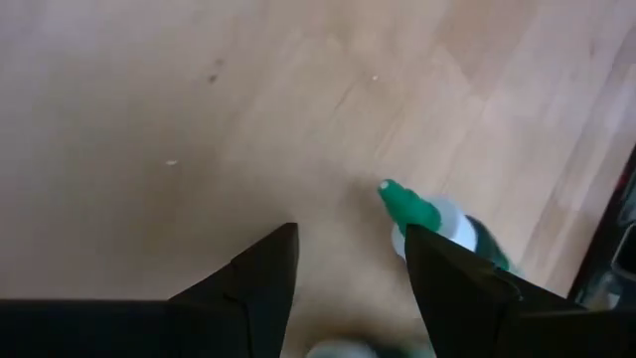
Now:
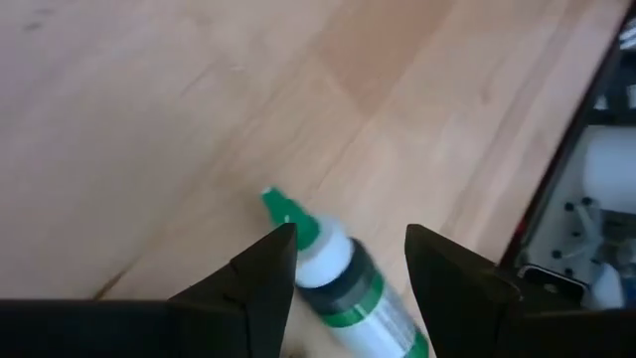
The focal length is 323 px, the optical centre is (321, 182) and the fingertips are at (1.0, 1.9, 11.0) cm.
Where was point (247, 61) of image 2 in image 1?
[383, 66]
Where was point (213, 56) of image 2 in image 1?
[354, 70]
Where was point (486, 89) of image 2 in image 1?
[594, 40]
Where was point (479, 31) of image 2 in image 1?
out of view
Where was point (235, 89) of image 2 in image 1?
[375, 98]
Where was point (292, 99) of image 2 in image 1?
[423, 95]
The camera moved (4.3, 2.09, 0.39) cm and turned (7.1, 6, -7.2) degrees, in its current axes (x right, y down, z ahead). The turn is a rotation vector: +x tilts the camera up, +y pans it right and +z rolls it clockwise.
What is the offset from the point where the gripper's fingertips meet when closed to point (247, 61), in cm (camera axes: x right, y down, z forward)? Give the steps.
Same point in image 1: (383, 66)
Lens distortion: small
Corrected for the turn = (383, 66) rotated by (-7.1, -6, 7.2) degrees = (358, 117)
Shift in x = 358 − 247 = 111 px
Pixels from centre = 358 − 321 = 37 px
Depth = (focal length × move right − pixels from centre × move ahead) ÷ shift = (323 × 4.3 − 37 × 0.39) ÷ 111 = (1388.9 − 14.43) ÷ 111 = 1374.47 ÷ 111 = 12.4 cm
Right of the camera = (x − centre x) × depth ÷ focal length = (247 − 321) × 12.4 ÷ 323 = -2.8 cm
Down from the camera = (y − centre y) × depth ÷ focal length = (61 − 182) × 12.4 ÷ 323 = -4.6 cm
Offset = (right, down, depth) − fingertips = (-2.8, -4.6, 12.4) − (1.0, 1.9, 11.0) = (-3.8, -6.5, 1.4) cm
Between the fingers? no
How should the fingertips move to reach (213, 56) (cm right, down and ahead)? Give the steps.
Same point in image 1: (354, 70)
Lens distortion: small
Corrected for the turn = (354, 70) rotated by (-7.1, -6, 7.2) degrees = (330, 116)
Shift in x = 330 − 213 = 117 px
Pixels from centre = 330 − 321 = 9 px
Depth = (focal length × move right − pixels from centre × move ahead) ÷ shift = (323 × 4.3 − 9 × 0.39) ÷ 117 = (1388.9 − 3.51) ÷ 117 = 1385.39 ÷ 117 = 11.8 cm
Right of the camera = (x − centre x) × depth ÷ focal length = (213 − 321) × 11.8 ÷ 323 = -3.9 cm
Down from the camera = (y − centre y) × depth ÷ focal length = (56 − 182) × 11.8 ÷ 323 = -4.6 cm
Offset = (right, down, depth) − fingertips = (-3.9, -4.6, 11.8) − (1.0, 1.9, 11.0) = (-4.9, -6.5, 0.8) cm
Between the fingers? no
